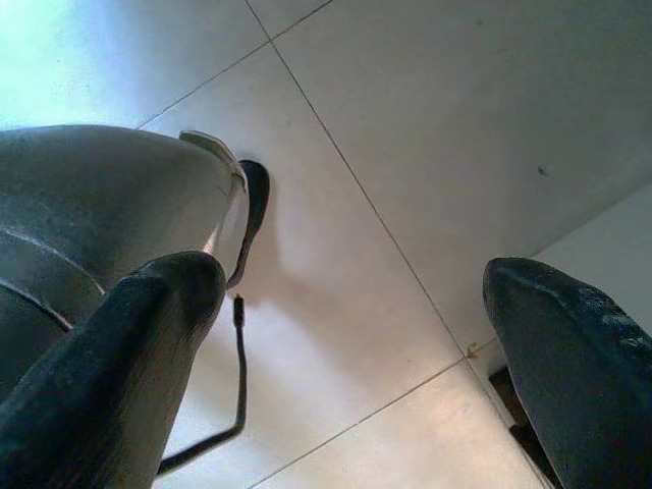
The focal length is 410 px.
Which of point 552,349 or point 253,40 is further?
point 253,40

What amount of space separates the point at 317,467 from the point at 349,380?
0.543 feet

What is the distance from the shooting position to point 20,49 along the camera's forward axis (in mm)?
556

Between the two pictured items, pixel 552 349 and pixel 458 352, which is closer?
pixel 552 349

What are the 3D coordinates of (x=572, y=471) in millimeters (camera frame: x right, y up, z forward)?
(43, -40, 72)

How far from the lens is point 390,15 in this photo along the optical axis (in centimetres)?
55.9

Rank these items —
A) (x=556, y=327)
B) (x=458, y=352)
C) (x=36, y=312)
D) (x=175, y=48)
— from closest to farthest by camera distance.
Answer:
(x=556, y=327) → (x=36, y=312) → (x=175, y=48) → (x=458, y=352)

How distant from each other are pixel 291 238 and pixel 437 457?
1.464ft

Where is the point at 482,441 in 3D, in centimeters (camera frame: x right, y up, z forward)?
(26.2, -33.9, 68.8)

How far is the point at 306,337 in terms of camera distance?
25.29 inches

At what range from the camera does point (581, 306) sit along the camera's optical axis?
0.069 m

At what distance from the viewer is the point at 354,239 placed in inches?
24.24

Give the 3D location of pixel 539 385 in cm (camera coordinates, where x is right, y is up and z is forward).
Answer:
(4.1, -2.8, 7.9)

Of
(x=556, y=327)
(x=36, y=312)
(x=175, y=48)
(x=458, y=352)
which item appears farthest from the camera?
(x=458, y=352)

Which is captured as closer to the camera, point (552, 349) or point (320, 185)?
point (552, 349)

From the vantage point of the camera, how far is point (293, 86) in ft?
1.876

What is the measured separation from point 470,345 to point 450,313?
0.217 feet

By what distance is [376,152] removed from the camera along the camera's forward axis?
59.3cm

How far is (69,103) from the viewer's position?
1.869 ft

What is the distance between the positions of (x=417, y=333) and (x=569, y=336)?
60.5 cm

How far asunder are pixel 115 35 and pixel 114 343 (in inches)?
24.61

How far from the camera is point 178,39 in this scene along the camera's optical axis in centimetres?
55.6

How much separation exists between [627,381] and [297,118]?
56.2 cm
